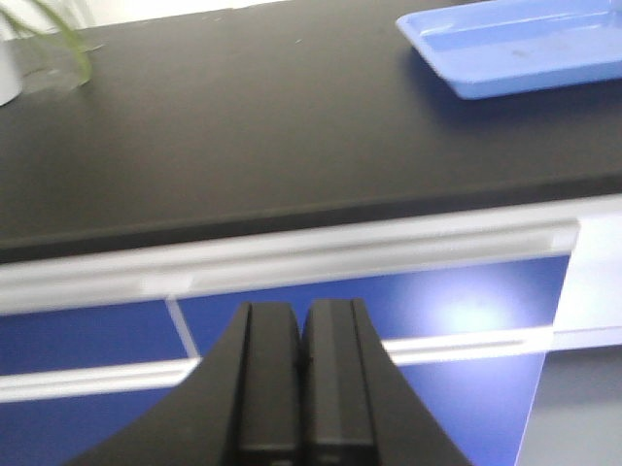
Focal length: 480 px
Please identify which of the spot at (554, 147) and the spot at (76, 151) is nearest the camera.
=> the spot at (554, 147)
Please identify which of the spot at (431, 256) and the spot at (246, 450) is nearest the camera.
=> the spot at (246, 450)
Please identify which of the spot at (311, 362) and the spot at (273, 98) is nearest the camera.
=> the spot at (311, 362)
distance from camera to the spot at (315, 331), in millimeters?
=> 101 mm
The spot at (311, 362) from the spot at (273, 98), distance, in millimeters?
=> 497 mm
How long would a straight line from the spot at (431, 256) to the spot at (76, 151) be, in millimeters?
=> 383 mm
